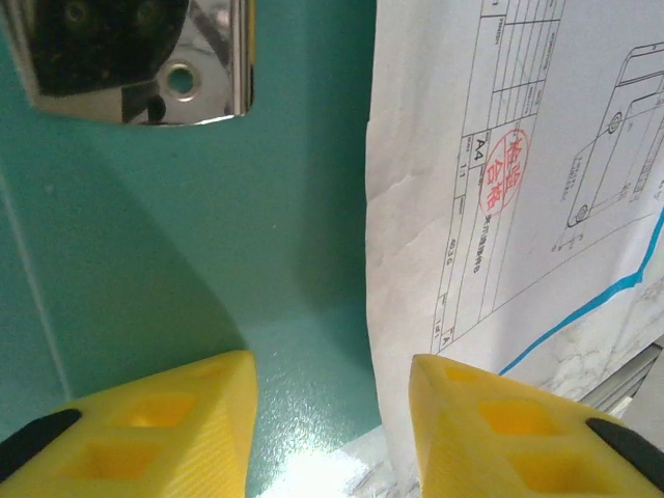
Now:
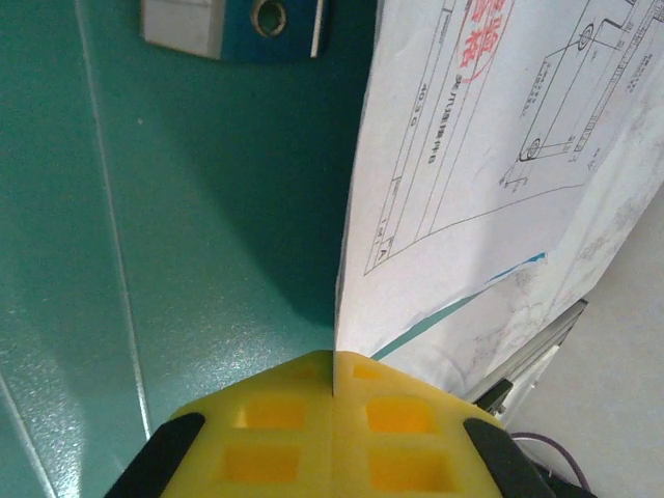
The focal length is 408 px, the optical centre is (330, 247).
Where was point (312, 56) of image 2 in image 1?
[237, 114]
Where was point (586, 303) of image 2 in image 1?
[661, 348]
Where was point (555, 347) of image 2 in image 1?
[627, 398]
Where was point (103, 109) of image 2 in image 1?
[4, 180]
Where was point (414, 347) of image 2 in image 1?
hidden
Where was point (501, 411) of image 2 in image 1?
hidden
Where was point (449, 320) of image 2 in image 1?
hidden
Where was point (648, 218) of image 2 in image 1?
out of view
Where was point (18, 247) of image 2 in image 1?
out of view
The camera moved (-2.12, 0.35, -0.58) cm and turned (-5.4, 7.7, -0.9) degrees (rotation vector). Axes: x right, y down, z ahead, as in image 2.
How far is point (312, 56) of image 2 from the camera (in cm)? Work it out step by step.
Same point in image 1: (237, 114)
Lens distortion: small
Corrected for the turn = (237, 114) rotated by (5.4, -7.7, 0.9) degrees = (175, 61)
Parallax in x = 175 - 312 = -137 px
Pixels from centre = 175 - 330 = -155 px
Depth = (focal length * move right - pixels from centre * move ahead) / parallax = (408 * (-2.12) - (-155) * (-0.58)) / (-137) = (-864.96 - 89.9) / (-137) = -954.86 / (-137) = 7.0 cm
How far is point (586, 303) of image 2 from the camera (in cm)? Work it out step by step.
Same point in image 1: (661, 348)
Lens distortion: small
Corrected for the turn = (661, 348) rotated by (5.4, -7.7, 0.9) degrees = (573, 305)
Parallax in x = 573 - 586 = -13 px
Pixels from centre = 573 - 330 = 243 px
Depth = (focal length * move right - pixels from centre * move ahead) / parallax = (408 * (-2.12) - 243 * (-0.58)) / (-13) = (-864.96 - (-140.94)) / (-13) = -724.02 / (-13) = 55.7 cm
